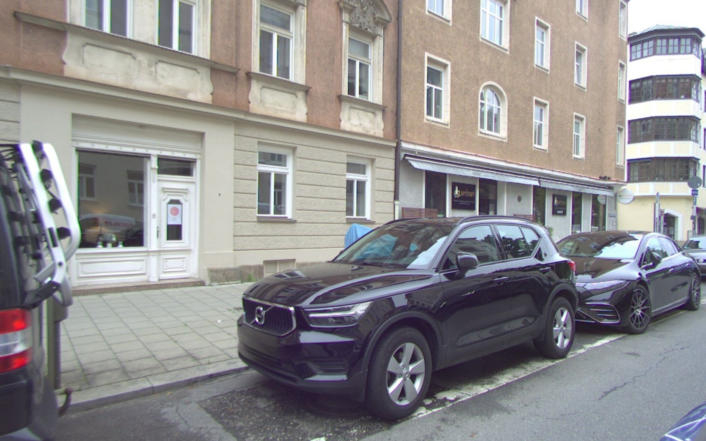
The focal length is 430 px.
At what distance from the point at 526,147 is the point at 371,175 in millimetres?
8689

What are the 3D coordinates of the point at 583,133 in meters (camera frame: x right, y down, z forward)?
(11.51, -4.16, 21.81)

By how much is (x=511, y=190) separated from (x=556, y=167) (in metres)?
3.80

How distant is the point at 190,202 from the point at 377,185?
541cm

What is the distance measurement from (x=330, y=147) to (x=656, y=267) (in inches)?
295

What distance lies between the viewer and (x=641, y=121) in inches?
1519

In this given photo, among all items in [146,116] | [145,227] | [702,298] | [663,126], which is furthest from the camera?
[663,126]

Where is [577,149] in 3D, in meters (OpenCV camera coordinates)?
(10.99, -3.34, 21.38)

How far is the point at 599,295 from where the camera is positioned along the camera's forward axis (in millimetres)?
6196

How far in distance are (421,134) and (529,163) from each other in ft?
21.3

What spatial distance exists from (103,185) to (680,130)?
4085 cm

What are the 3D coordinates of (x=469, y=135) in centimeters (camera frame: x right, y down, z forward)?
(416, -294, 1549)

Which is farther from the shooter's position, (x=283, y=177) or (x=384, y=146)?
(x=384, y=146)

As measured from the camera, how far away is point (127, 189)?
1313cm

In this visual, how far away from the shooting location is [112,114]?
7985mm

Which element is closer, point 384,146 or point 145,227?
point 145,227

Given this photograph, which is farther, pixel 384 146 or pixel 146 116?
pixel 384 146

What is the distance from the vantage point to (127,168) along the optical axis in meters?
13.1

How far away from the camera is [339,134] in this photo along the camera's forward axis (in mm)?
11537

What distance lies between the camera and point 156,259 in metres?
8.74

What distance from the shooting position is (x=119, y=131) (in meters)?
8.32

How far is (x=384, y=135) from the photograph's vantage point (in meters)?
12.8

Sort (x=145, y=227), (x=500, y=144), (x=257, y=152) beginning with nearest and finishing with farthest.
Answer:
(x=145, y=227) → (x=257, y=152) → (x=500, y=144)
